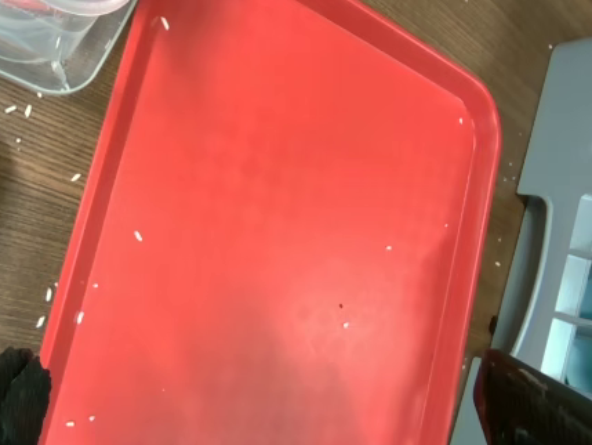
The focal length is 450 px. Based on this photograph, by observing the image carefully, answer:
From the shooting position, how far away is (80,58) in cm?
21.3

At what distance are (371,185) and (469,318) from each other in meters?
0.135

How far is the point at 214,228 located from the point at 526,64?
0.343 m

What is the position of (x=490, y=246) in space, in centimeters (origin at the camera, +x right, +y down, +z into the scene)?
(16.8, 2.1, 40.3)

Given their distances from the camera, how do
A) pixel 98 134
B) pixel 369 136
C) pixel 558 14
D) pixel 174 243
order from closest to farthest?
pixel 98 134, pixel 174 243, pixel 369 136, pixel 558 14

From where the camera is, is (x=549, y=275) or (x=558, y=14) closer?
(x=549, y=275)

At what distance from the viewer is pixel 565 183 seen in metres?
0.391

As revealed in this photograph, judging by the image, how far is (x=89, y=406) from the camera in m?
0.225

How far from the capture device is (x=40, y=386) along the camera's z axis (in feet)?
0.297

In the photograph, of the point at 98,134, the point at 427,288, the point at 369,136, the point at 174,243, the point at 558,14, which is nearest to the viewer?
the point at 98,134

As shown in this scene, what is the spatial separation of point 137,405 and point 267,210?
5.23 inches

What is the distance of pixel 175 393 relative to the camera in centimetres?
25.0

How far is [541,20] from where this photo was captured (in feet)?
1.431

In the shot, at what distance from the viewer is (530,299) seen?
38.3 cm

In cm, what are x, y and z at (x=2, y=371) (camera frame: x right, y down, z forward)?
(-5.4, 2.7, 7.8)

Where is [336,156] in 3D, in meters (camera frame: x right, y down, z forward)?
(0.026, -0.045, 0.306)

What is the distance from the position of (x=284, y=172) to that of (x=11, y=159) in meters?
0.152

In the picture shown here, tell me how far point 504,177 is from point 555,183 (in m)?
0.039

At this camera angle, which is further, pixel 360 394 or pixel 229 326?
pixel 360 394

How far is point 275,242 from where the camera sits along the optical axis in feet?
0.927

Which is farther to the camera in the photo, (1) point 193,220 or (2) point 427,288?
(2) point 427,288

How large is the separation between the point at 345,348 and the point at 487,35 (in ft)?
0.959

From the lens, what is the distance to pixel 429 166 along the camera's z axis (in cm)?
35.6
